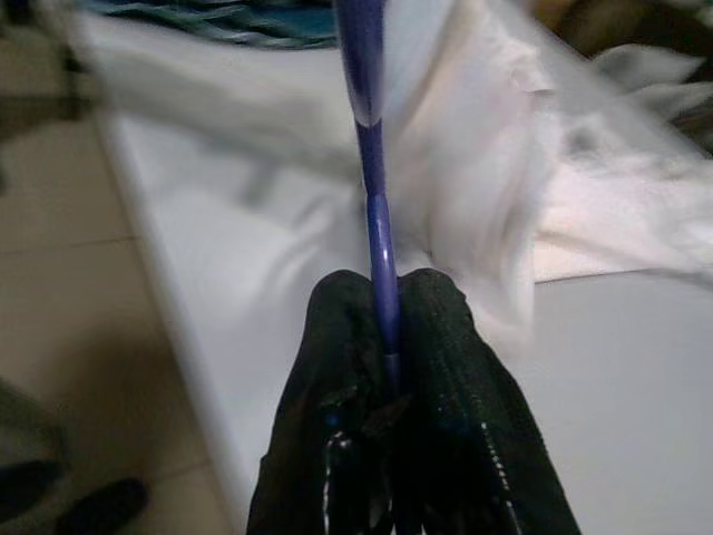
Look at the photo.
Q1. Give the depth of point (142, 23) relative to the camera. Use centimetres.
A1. 36.9 centimetres

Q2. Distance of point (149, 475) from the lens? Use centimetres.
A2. 82.2 centimetres

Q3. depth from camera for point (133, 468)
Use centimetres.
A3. 81.8 centimetres

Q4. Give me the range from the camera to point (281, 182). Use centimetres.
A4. 31.0 centimetres

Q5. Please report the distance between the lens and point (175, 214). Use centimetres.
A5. 25.9 centimetres

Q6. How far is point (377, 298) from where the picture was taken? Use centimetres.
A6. 8.5 centimetres

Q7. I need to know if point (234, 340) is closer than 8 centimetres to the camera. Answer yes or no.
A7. no

